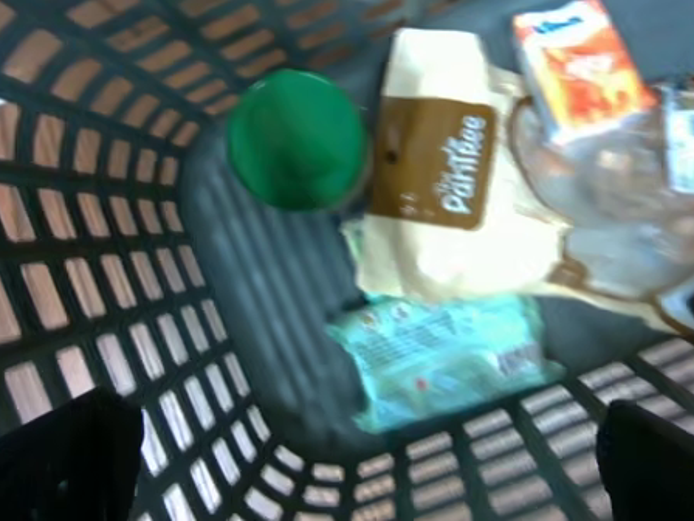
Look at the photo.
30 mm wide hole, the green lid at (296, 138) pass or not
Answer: Nope.
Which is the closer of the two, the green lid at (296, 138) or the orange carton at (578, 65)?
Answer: Pretty sure it's the green lid.
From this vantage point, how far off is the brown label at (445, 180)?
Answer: It's about 273 mm away.
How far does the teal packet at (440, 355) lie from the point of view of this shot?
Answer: It's about 293 mm away.
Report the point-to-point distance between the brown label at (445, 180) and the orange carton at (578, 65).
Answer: 102 mm or so.
